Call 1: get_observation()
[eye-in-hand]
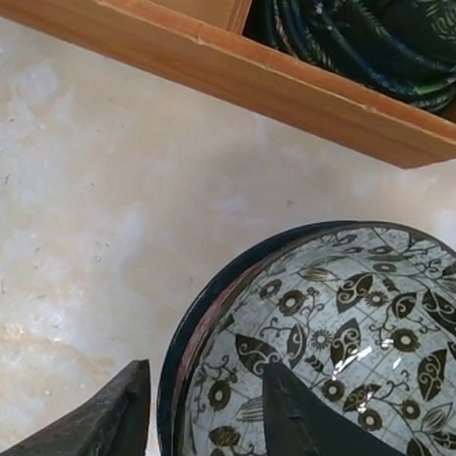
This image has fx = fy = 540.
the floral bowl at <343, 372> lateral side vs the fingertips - right
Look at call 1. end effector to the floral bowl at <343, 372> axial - 2 centimeters
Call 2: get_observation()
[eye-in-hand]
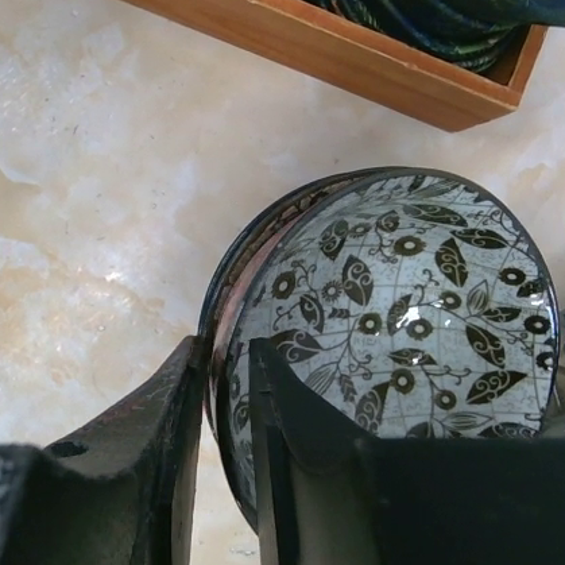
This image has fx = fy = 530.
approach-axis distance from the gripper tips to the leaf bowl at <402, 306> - 2 centimeters
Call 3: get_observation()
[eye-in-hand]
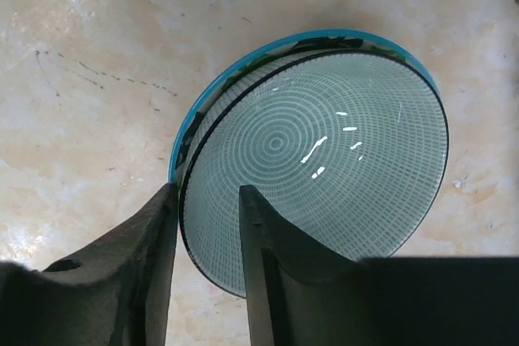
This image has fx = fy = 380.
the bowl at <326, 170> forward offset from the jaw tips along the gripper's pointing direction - 2 centimeters
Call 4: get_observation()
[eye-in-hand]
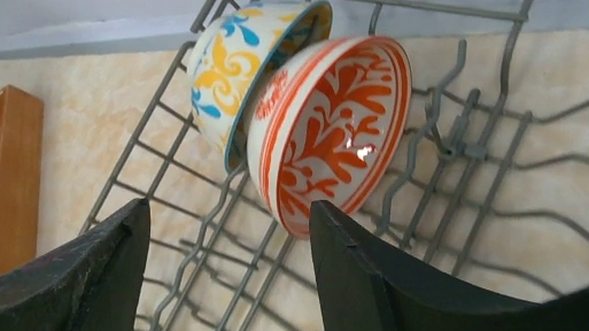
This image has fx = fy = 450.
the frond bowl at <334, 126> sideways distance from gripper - 6 centimeters right
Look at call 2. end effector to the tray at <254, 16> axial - 11 centimeters
